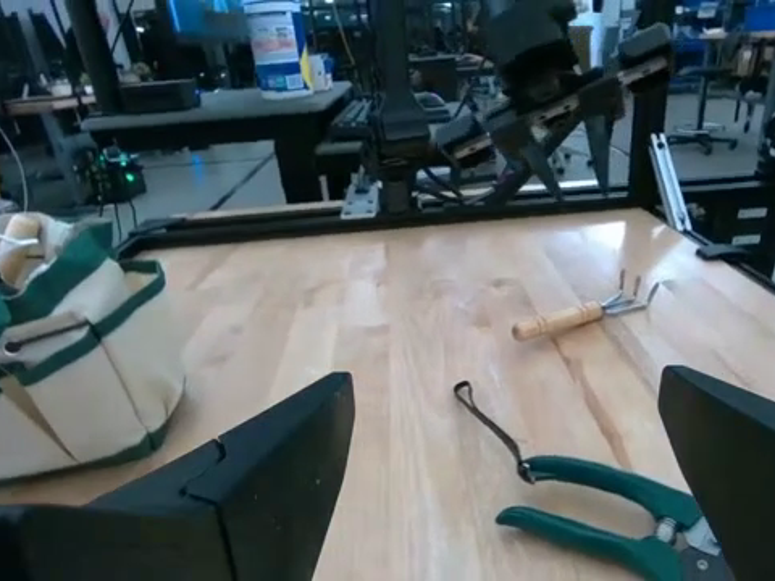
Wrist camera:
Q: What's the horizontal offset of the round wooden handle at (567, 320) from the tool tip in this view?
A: 8.7 cm to the right
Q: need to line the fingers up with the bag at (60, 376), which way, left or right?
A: left
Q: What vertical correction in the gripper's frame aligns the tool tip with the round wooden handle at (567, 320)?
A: 12.1 cm down
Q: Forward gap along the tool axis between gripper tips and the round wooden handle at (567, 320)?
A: ~32.6 cm
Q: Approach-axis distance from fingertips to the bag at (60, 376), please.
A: ~14.6 cm
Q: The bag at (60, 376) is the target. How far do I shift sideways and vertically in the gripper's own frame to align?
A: 22.0 cm to the left, 7.9 cm down
